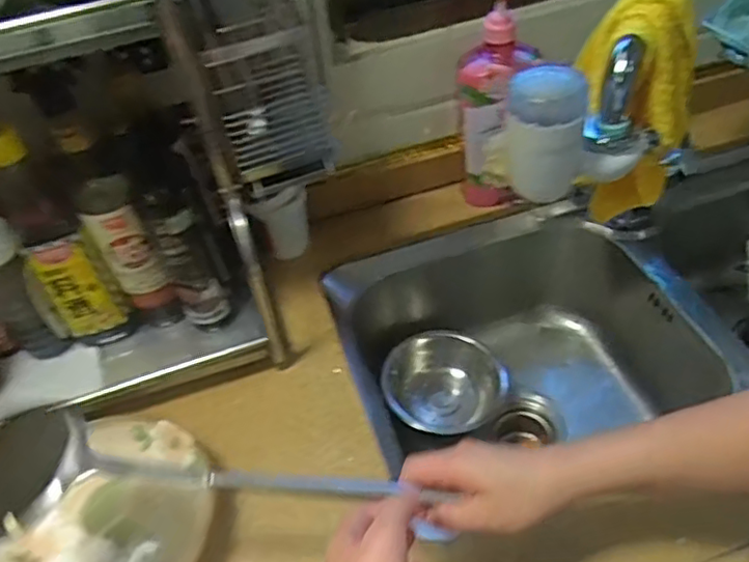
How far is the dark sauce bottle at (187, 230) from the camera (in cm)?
62.4
